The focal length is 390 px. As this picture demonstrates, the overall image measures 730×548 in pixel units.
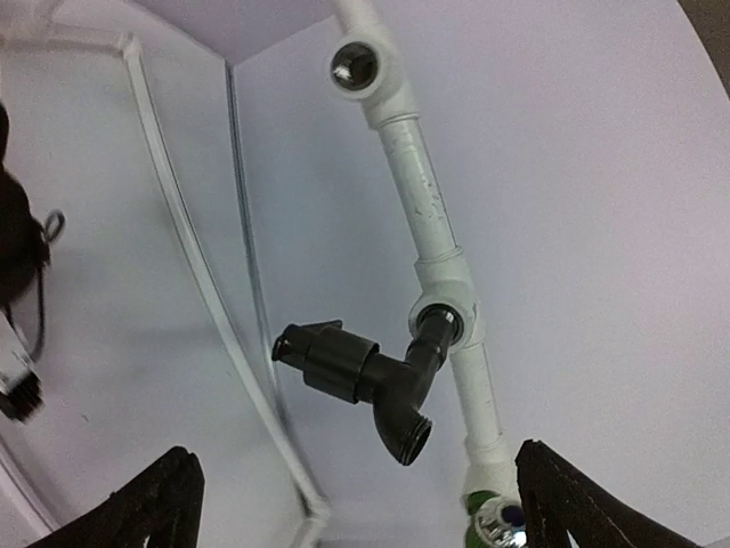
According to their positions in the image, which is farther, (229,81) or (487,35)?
(229,81)

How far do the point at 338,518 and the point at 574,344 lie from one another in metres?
0.540

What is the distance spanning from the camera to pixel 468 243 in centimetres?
59.5

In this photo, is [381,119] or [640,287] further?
[640,287]

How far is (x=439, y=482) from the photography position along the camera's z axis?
60.0 centimetres

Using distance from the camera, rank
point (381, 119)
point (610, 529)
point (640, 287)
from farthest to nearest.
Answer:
point (640, 287) > point (381, 119) > point (610, 529)

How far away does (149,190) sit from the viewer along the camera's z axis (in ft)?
1.679

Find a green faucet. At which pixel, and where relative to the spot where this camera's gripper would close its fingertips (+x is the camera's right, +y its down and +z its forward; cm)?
[488, 517], offset (8.9, 11.6, 13.1)

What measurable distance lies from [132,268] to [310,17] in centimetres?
61.3

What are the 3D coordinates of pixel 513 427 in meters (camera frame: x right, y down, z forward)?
(0.248, 0.241, 0.556)

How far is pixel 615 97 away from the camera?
49.4cm

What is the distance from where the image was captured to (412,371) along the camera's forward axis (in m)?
0.189

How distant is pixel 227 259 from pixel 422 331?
0.492 m

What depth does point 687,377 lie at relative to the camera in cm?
44.1

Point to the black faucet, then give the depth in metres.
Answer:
(367, 377), 0.189 metres

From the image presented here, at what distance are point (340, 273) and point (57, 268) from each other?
0.451 m

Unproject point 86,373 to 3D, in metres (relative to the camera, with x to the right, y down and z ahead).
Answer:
(-0.301, 0.110, 0.357)

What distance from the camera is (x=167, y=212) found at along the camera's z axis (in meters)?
0.535

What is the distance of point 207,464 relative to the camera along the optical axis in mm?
469
